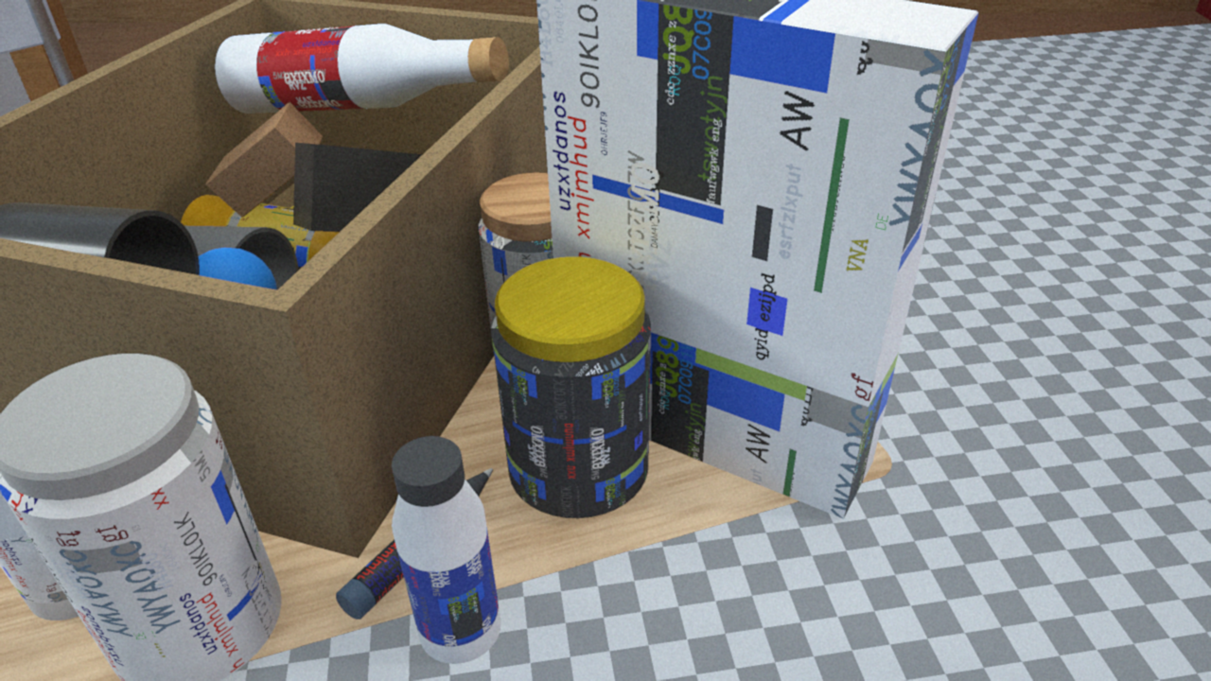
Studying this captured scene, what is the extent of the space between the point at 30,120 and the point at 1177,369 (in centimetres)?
78.1

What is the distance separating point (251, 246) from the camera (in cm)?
65.6

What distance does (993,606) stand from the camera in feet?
1.524

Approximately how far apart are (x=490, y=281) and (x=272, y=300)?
0.592 ft

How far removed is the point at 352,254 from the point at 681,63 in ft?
0.598

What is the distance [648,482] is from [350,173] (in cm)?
29.4

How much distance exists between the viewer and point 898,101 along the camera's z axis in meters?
0.365

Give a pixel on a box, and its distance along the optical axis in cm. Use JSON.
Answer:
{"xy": [262, 161], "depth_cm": 65.4}

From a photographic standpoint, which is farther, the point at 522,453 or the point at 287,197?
the point at 287,197

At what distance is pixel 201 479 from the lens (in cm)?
38.0

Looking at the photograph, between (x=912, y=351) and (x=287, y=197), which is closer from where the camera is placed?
(x=912, y=351)

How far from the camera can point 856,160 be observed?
389mm

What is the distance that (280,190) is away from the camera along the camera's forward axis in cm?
82.8

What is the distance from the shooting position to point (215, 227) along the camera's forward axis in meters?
0.624

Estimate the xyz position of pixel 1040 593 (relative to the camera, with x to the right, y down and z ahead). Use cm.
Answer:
(23.0, 13.4, 47.1)

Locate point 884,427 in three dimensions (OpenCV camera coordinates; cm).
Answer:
(17.9, 5.6, 57.2)

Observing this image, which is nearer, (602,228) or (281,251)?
(602,228)

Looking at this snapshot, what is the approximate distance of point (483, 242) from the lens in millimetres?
547
